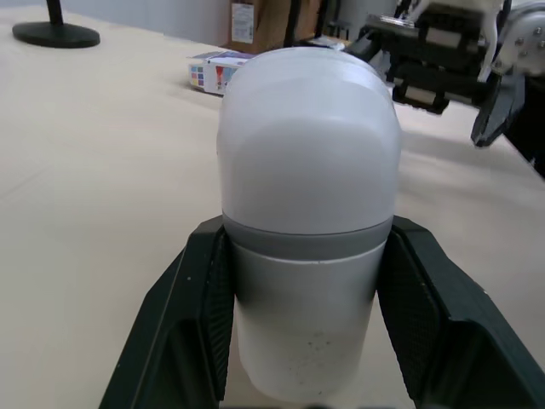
Could you estimate how far pixel x=356, y=65 is from the camera, in cm? Answer: 7.9 centimeters
Is pixel x=433, y=100 nearer to the point the photo was taken from than pixel x=301, y=148? (Y/N) Answer: N
Order pixel x=295, y=71 and pixel x=455, y=43 by distance to the camera: which is closest? Answer: pixel x=295, y=71
